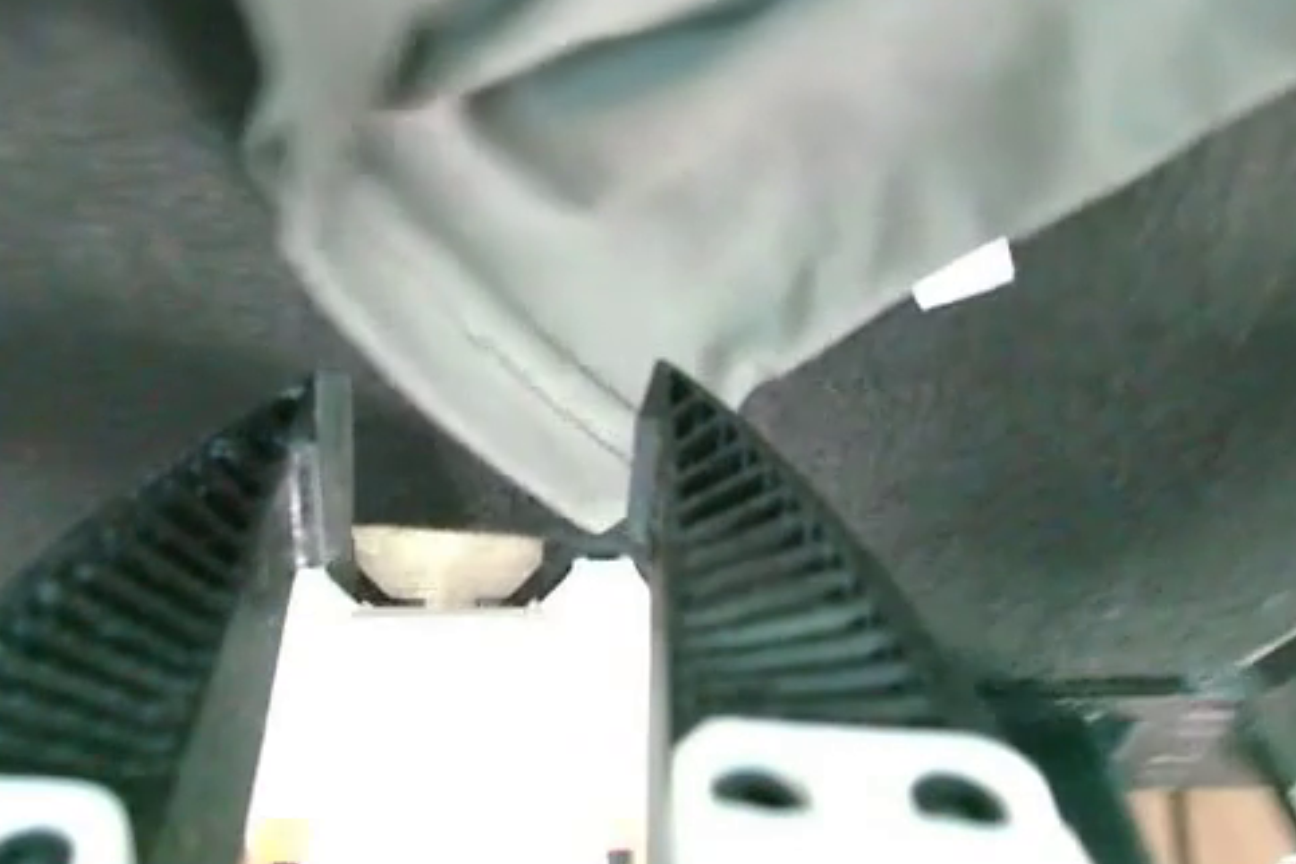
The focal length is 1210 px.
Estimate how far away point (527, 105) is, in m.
0.151
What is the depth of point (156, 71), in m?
0.161
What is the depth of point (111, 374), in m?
0.185
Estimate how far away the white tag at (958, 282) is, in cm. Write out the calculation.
Actual size ≈ 1.4 cm
Opposite edges: (916, 304), (1009, 257)
Size in pixels = sqrt((1009 - 916)^2 + (304 - 257)^2) = 104 px
Depth = focal length * actual size / size in pixels = 1210 * 1.4 / 104 = 16.3 cm
